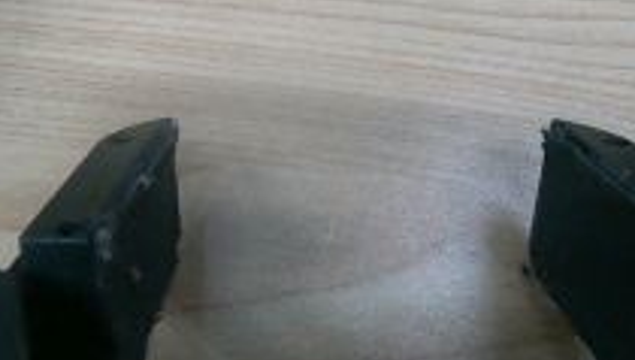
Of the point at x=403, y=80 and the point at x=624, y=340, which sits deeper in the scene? point at x=403, y=80
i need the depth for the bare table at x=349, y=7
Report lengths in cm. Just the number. 13.2
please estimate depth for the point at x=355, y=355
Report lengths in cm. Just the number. 10.2
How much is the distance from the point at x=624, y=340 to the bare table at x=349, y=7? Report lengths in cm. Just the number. 8.3
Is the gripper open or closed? Open
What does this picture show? Two dark gripper fingers are spread apart over a light wood-grain surface with nothing between them.
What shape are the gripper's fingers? Blocky, with flat sides
